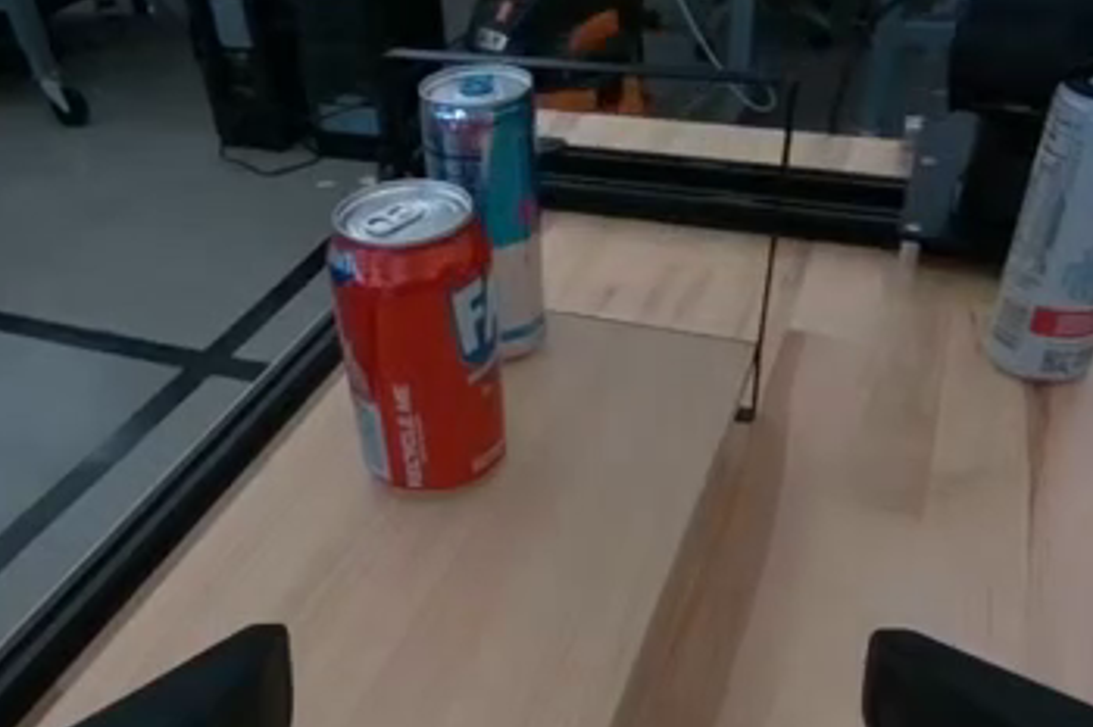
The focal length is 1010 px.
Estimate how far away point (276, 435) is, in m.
0.565
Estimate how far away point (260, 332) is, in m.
2.397
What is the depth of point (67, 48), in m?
4.205
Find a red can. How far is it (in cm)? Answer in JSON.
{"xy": [404, 254], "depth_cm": 37.3}
